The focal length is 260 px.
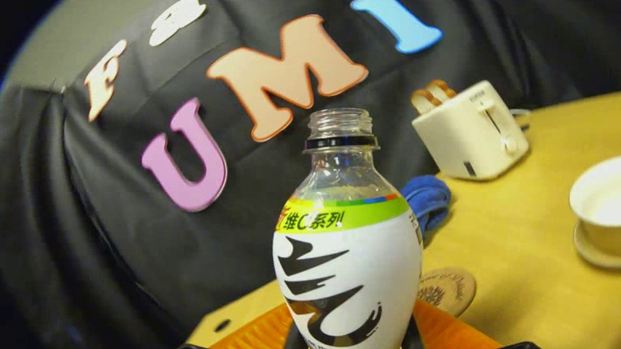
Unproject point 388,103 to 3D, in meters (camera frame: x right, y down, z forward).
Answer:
(0.174, -0.190, 0.548)

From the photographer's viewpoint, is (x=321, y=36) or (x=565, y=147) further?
(x=321, y=36)

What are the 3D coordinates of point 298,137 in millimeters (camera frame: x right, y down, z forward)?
(-27, -91, 549)

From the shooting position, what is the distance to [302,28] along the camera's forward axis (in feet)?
1.823

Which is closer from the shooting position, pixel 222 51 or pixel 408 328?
pixel 408 328

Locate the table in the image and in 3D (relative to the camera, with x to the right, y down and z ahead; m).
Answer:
(546, 297), at (0.145, 0.088, 0.089)

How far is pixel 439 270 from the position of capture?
19.5 cm

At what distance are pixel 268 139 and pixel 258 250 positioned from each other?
28.3cm

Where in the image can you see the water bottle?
[347, 273]

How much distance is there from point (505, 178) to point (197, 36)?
83.2 cm

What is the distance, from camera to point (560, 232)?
0.411ft

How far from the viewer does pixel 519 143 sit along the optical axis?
0.860 ft

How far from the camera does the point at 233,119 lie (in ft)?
1.812

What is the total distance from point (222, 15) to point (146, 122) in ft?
1.336

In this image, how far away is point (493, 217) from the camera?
0.221 metres

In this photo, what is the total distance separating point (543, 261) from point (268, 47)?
676 mm

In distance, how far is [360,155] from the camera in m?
0.093

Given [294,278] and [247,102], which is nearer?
[294,278]

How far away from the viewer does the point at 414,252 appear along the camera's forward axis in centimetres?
7.7

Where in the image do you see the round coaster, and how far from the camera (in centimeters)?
(447, 289), 16.6 centimeters
